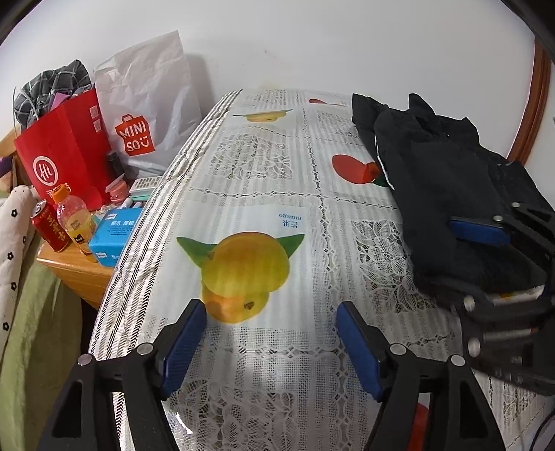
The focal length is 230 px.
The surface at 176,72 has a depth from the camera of 13.9 in.
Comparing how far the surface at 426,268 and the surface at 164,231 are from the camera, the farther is the surface at 164,231.
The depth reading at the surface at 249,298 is 4.7 in.
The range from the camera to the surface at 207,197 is 7.0 in.
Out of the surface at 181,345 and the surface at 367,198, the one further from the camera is the surface at 367,198.
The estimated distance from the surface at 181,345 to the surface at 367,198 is 7.0 in.
